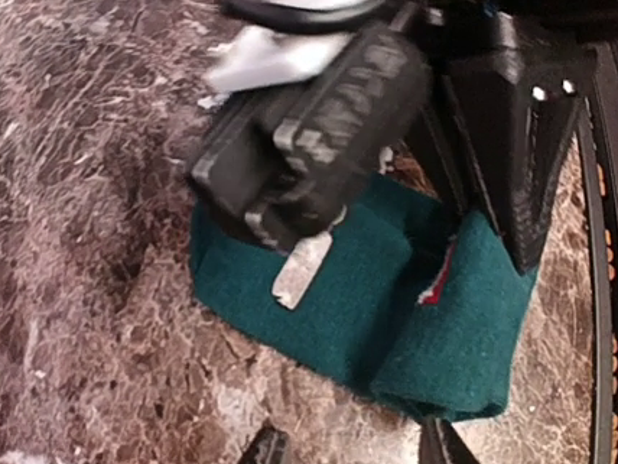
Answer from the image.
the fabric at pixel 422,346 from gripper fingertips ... 2 in.
